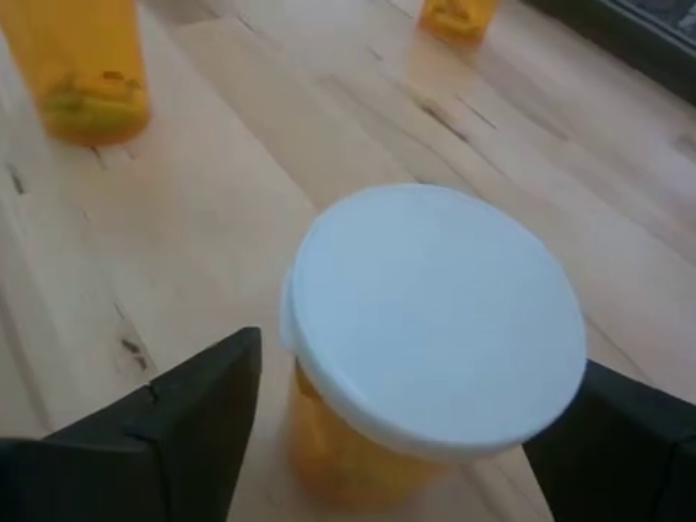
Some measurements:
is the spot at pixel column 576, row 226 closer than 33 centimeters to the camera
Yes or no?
Yes
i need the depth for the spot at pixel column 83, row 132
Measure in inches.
Around 6.4 inches
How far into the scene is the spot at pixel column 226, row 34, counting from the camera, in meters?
Around 0.224 meters
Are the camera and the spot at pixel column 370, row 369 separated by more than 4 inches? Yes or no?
No
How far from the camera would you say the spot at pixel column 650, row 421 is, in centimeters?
Around 6.3 centimeters
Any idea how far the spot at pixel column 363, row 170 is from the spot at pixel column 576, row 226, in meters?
Around 0.084 meters
